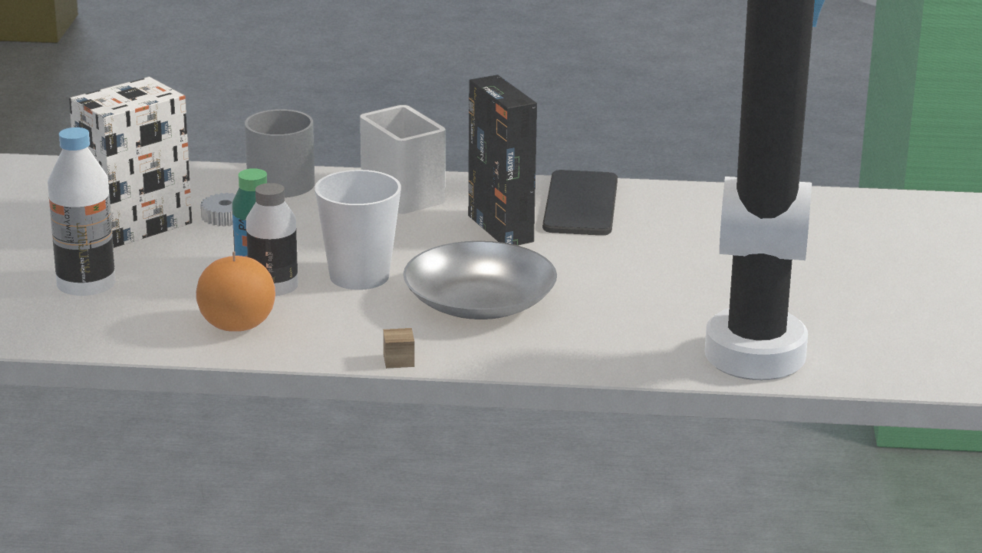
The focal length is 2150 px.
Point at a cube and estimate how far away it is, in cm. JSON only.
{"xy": [399, 348], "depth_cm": 210.7}
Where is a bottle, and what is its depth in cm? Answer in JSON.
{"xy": [80, 218], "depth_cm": 220.9}
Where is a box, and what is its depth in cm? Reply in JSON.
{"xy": [140, 155], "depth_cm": 232.9}
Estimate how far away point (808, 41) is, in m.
1.914
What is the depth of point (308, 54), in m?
4.840
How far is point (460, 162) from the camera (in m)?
4.308
